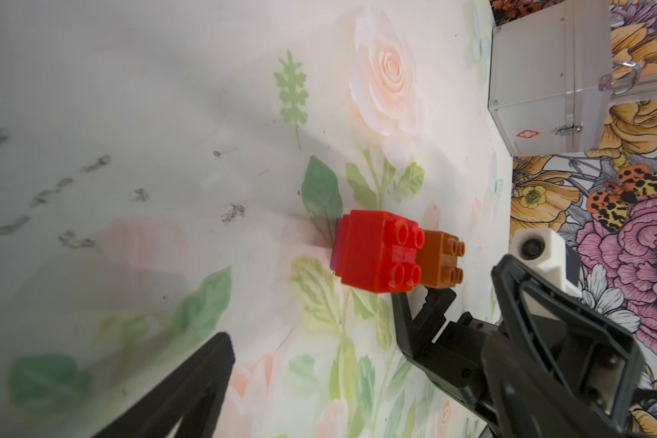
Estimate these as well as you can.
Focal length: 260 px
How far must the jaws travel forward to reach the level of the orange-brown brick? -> Around 0.069 meters to go.
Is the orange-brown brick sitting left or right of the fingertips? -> right
